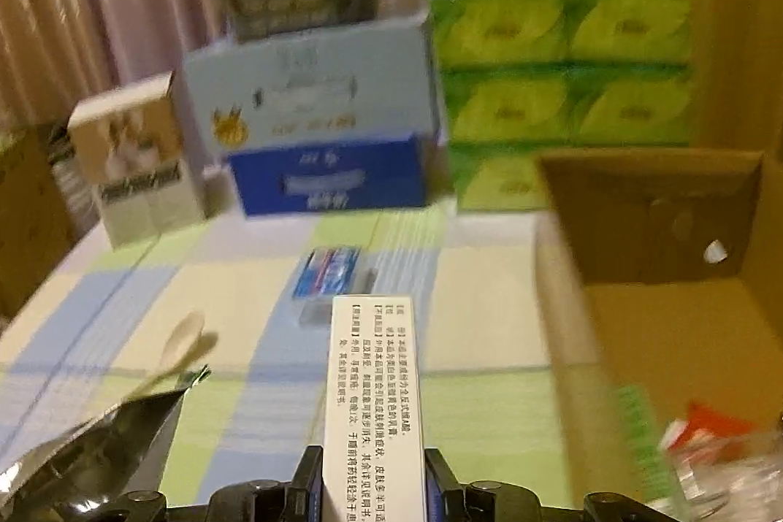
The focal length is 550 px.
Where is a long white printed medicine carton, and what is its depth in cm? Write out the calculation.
Position in the image: (373, 447)
Edges: (323, 453), (424, 453)
Apparent span = 424 − 323 = 101 px
Physical span ≈ 2.3 cm
Depth = focal length × physical span / apparent span = 550 × 2.3 / 101 = 12.5 cm
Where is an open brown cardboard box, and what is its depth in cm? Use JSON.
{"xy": [738, 336], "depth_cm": 37.8}
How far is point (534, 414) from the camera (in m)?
0.364
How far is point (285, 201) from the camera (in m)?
0.630
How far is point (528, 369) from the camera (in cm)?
39.8
